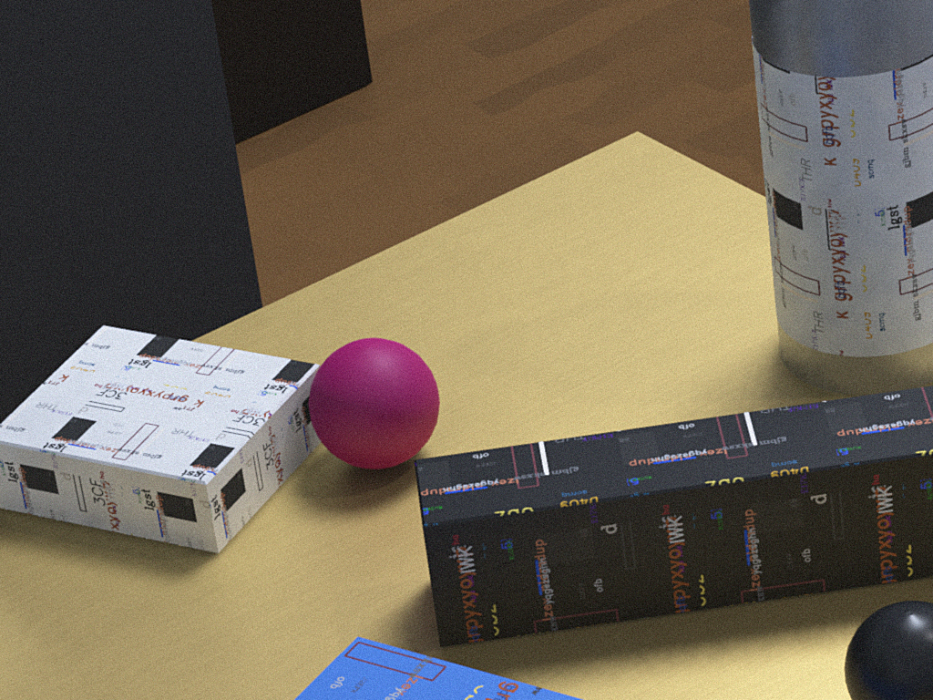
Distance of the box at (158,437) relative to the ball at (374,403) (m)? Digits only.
0.07
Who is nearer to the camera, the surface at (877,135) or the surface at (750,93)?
surface at (877,135)
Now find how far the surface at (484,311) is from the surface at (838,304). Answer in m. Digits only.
0.15
